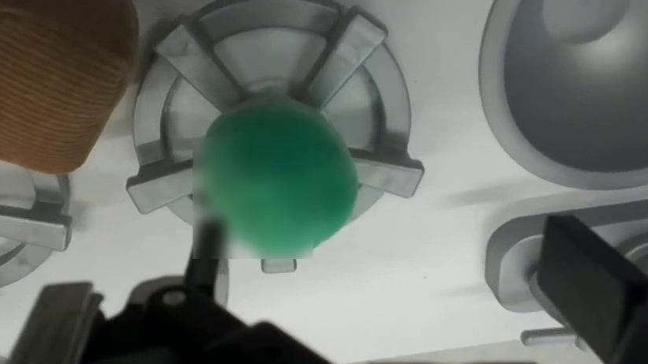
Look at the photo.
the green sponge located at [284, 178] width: 6.2 cm
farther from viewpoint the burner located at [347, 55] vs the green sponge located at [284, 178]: The burner
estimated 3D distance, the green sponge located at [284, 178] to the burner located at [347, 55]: 7.3 cm
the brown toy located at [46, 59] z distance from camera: 19.3 cm
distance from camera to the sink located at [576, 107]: 28.1 cm
